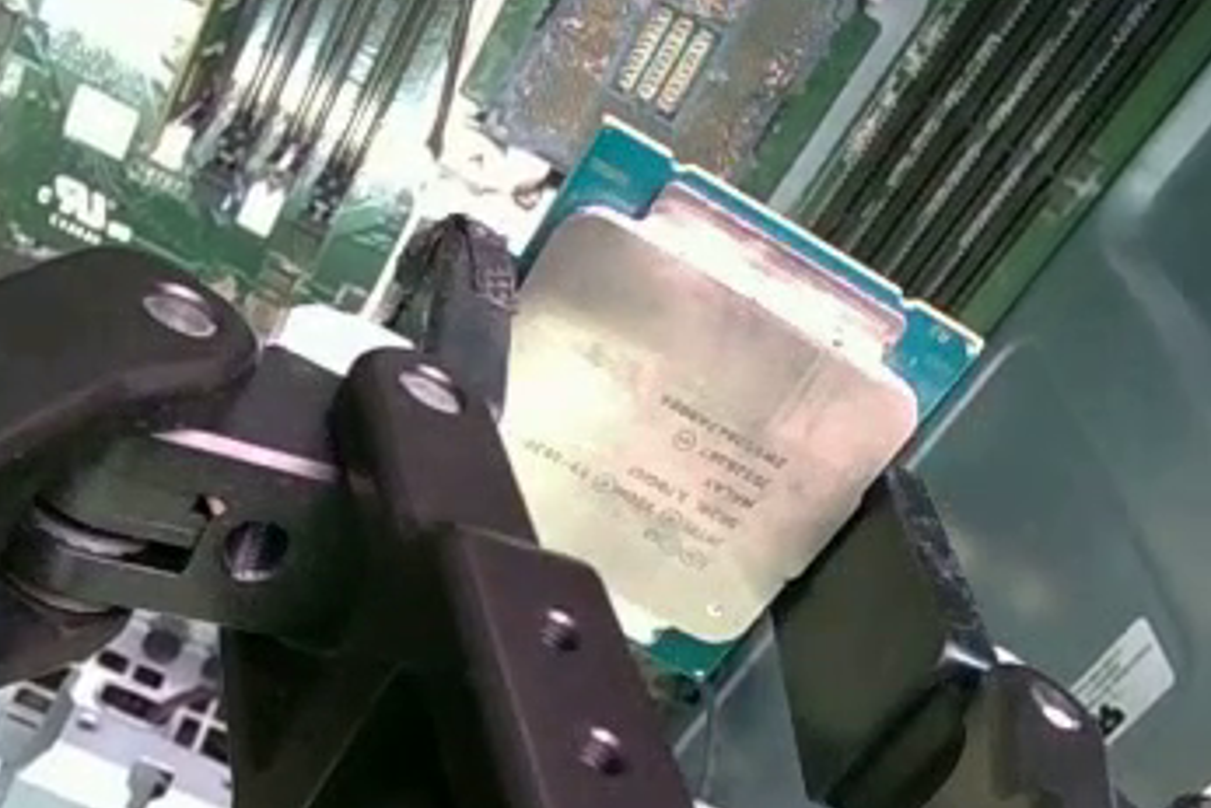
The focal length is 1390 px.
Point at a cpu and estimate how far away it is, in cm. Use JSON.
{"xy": [708, 424], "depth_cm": 14.7}
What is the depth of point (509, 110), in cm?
27.8
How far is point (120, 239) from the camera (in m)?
0.302
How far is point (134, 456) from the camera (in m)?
0.100
